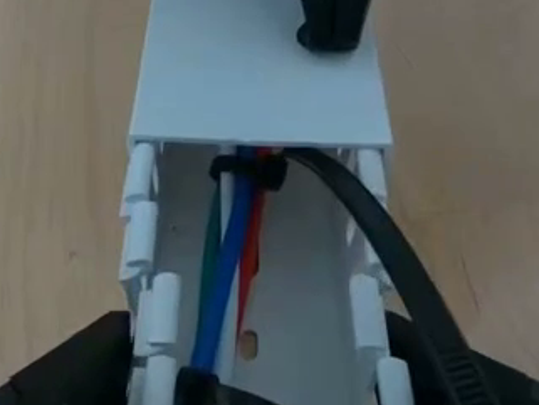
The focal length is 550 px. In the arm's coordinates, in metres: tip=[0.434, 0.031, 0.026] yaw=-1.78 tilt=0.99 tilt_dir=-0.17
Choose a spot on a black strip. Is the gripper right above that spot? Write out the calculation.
Black strip: pixel (205, 395)
Going straight down, the gripper lands at: (256, 378)
Error right in the picture ≈ -0.010 m
Error up in the picture ≈ -0.013 m
Picture right, in the arm's axes = (cos(yaw), sin(yaw)) = (cos(-1.78), sin(-1.78)) = (-0.208, -0.978)
Picture up, in the arm's axes = (-sin(yaw), cos(yaw)) = (0.978, -0.208)
Move = error right × picture right + error up × picture up = -0.010 × (-0.208, -0.978) + (-0.013) × (0.978, -0.208) = (-0.011, 0.012) m
New position = tip + move = (0.434, 0.031) + (-0.011, 0.012) = (0.423, 0.043) m
Length of the move = √((-0.011)² + 0.012²) = 0.016 m
Lined up (within 0.02 m)? 0.016 < 0.02, so yes
